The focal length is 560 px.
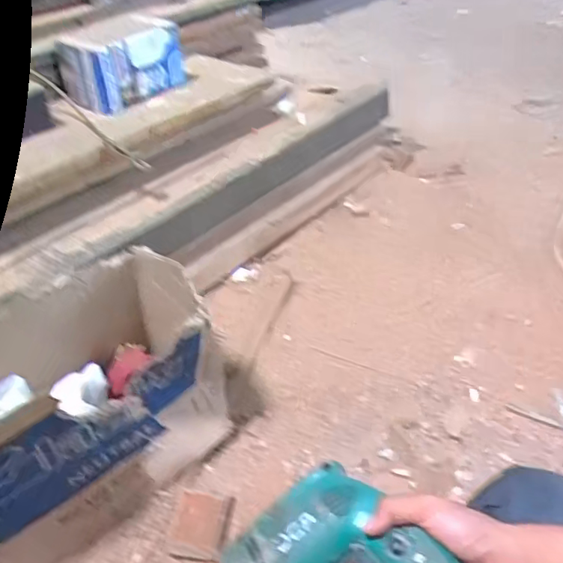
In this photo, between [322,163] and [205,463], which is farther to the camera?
[322,163]

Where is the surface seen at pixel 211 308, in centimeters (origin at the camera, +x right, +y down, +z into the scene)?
(-12.5, 4.9, 99.4)

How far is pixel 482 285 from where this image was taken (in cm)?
102.5

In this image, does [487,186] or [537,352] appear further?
[487,186]

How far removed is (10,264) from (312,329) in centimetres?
51.5

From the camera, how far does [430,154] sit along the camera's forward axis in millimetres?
1388

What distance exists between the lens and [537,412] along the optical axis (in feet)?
2.540

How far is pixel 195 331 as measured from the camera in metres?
0.655

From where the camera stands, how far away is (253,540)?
0.489m

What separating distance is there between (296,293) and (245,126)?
501 mm

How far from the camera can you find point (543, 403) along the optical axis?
78.7cm

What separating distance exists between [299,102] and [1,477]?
113.2cm

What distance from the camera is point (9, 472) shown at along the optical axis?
55.6 centimetres

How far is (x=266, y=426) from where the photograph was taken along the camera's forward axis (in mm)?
793

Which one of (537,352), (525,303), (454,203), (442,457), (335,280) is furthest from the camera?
(454,203)

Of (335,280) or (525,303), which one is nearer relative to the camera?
(525,303)

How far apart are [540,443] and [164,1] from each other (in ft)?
4.626

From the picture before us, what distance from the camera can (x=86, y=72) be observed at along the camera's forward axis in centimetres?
106.8

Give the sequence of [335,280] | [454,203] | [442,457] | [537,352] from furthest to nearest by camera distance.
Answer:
1. [454,203]
2. [335,280]
3. [537,352]
4. [442,457]

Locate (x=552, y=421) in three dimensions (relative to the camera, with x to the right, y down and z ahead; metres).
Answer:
(0.370, 0.191, 0.761)

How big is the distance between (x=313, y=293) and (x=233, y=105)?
554 mm

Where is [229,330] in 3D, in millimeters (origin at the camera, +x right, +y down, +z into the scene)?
(-88, 83, 940)

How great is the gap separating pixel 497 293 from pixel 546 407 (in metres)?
0.268
